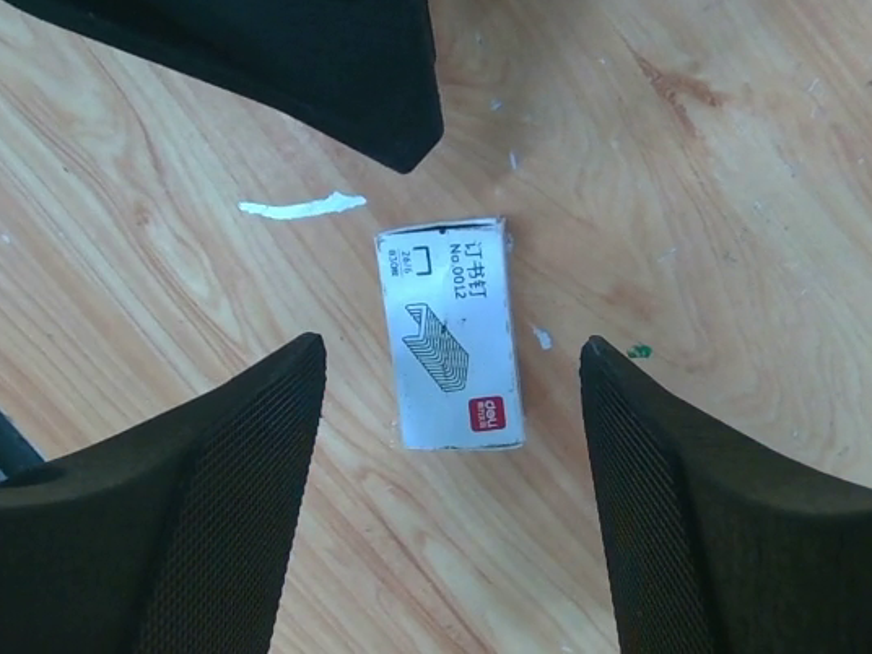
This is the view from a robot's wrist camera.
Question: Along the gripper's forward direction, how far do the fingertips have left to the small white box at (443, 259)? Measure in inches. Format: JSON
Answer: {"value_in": 1.0}

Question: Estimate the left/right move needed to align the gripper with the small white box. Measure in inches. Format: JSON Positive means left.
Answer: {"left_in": 0.1}

